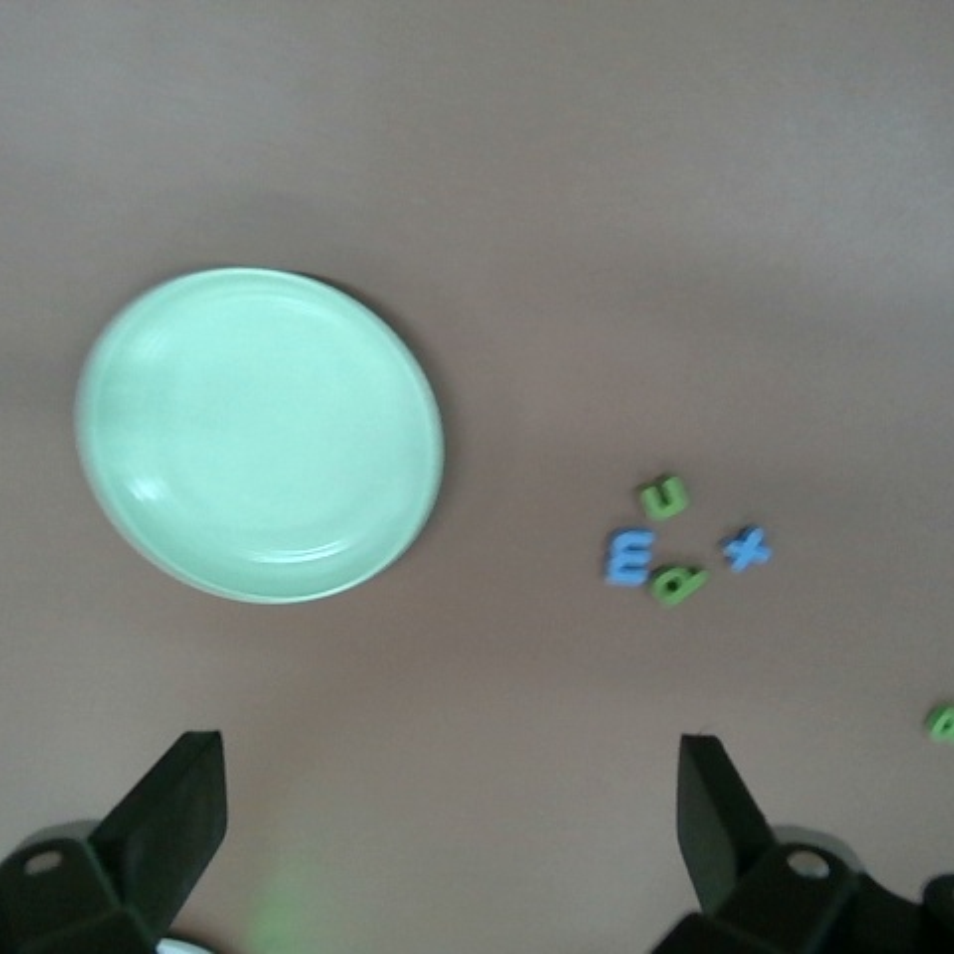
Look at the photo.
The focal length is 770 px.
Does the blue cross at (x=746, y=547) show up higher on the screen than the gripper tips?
Yes.
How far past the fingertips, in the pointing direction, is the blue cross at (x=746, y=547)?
Still 13.1 inches.
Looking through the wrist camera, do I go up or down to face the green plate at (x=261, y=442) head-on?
Move the hand up.
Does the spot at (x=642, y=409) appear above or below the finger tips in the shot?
In the shot, the spot at (x=642, y=409) is above the finger tips.
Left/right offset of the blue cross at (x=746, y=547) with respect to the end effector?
6.7 inches right, more or less.
